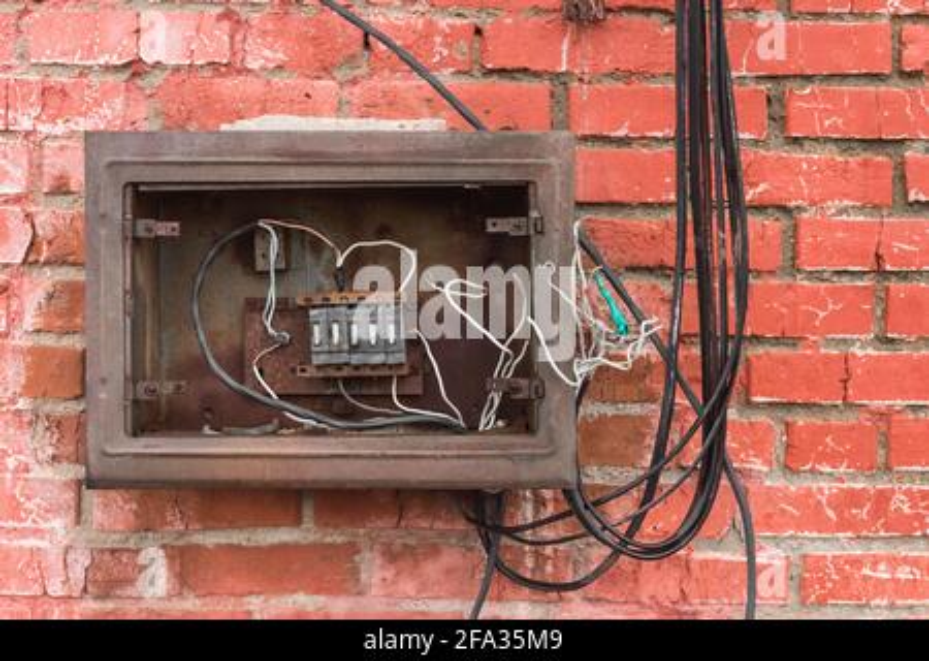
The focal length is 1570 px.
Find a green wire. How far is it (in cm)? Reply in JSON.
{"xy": [612, 306], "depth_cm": 179.5}
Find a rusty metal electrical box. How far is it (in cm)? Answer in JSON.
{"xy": [318, 312], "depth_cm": 182.6}
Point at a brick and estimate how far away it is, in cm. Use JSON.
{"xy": [195, 511], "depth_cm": 188.9}
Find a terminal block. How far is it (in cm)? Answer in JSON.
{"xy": [356, 335], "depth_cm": 181.7}
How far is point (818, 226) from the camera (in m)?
1.89
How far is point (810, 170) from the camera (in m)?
1.89
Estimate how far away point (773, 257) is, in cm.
188.9
